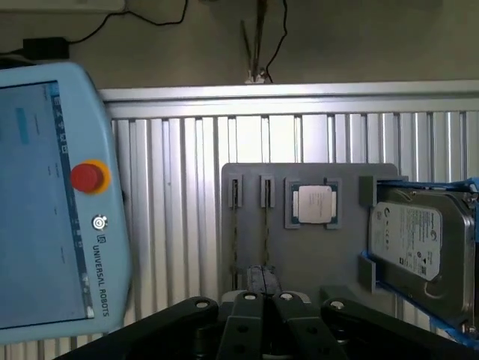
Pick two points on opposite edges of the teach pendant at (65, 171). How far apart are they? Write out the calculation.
True size ≈ 29.7 cm
Endpoints: (65, 62), (65, 336)
Size in the image = 336 - 62 = 274 px
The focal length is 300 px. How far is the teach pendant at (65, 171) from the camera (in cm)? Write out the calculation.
Distance from the camera = focal length × true size / size in the image = 300 × 29.7 / 274 = 32.5 cm
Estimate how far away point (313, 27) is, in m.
1.21
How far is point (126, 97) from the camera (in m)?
0.35
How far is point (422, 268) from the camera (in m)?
0.24
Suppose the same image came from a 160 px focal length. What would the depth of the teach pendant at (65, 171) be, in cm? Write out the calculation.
Distance from the camera = focal length × true size / size in the image = 160 × 29.7 / 274 = 17.3 cm
